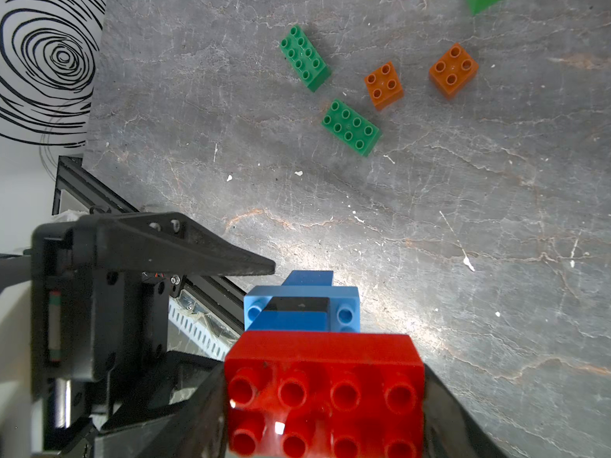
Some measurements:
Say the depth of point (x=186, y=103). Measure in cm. 42.1 cm
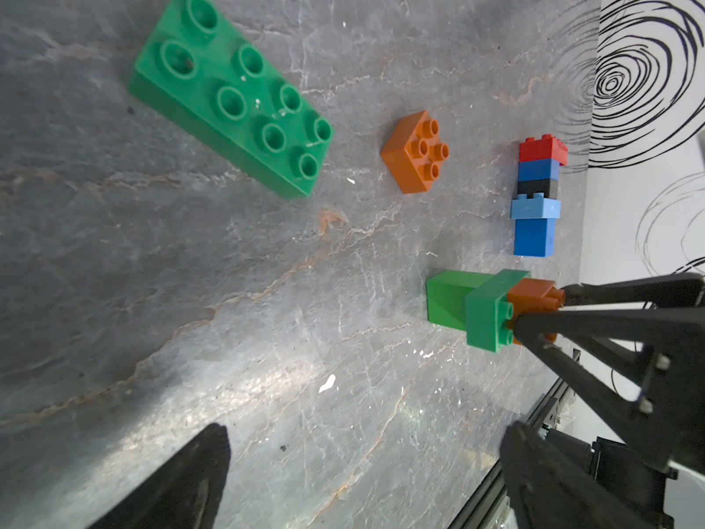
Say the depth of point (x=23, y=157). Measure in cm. 8.4 cm
